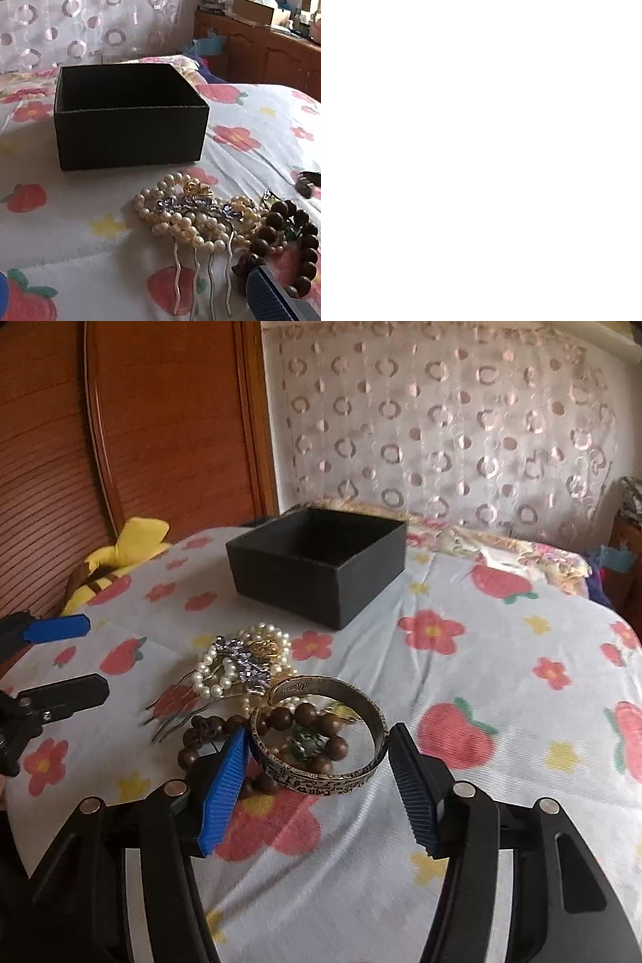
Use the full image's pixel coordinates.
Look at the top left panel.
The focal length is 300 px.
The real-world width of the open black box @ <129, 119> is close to 12.5 cm.
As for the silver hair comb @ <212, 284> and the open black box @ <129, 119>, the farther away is the open black box.
